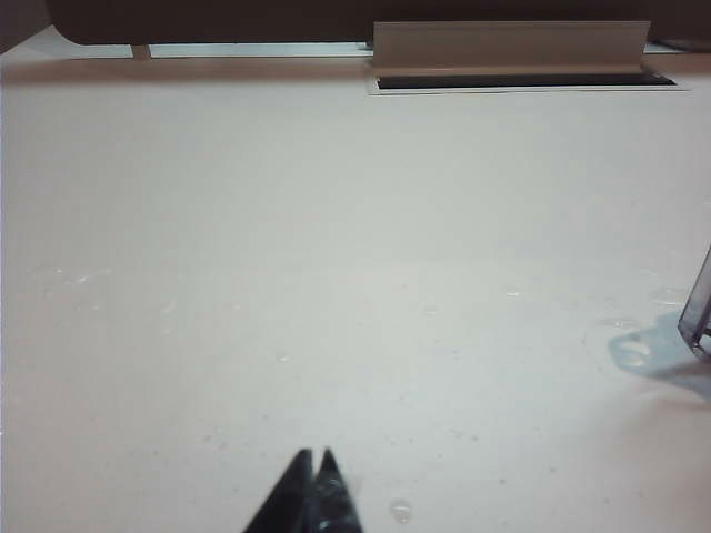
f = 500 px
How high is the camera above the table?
The camera is at 21.0 cm.
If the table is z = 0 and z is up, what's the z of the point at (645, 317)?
It's 0.0 cm up.
